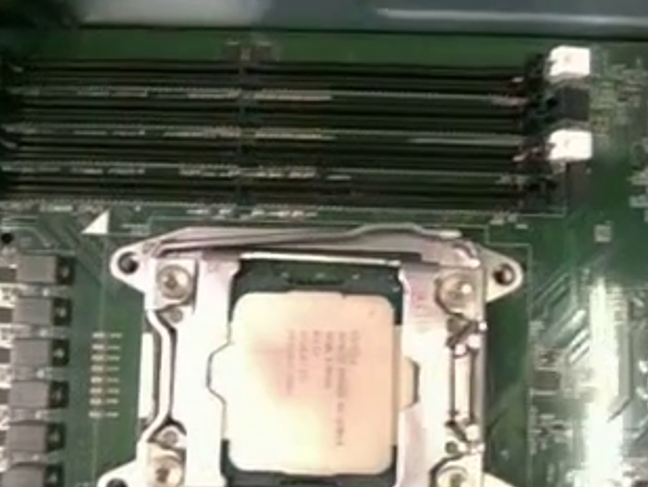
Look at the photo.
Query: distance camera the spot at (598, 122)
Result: 0.220 m from the camera.
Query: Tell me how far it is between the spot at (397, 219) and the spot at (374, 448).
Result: I'd say 0.058 m.
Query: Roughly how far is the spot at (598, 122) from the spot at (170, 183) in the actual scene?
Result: Straight line: 0.112 m.
